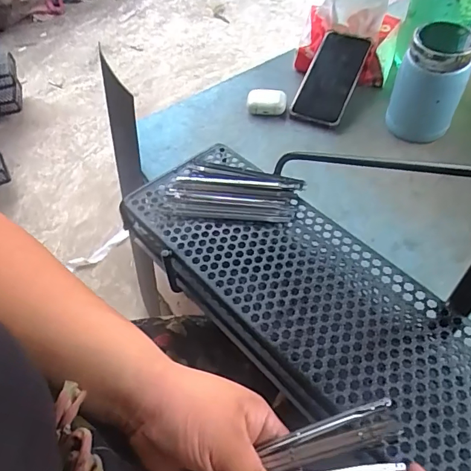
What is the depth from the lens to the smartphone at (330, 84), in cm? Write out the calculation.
Edge pixels: (351, 35), (312, 122)
Real size across the line of sight ~ 15.3 cm
Size in the image = sqrt((351 - 312)**2 + (122 - 35)**2) = 95 px
Focal length ~ 440 px
Distance from the camera = focal length * real size / size in the image = 440 * 15.3 / 95 = 70.9 cm
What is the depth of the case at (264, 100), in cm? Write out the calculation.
Edge pixels: (246, 102), (286, 102)
Real size across the line of sight ~ 6.3 cm
Size in the image = 286 - 246 = 40 px
Distance from the camera = focal length * real size / size in the image = 440 * 6.3 / 40 = 69.3 cm
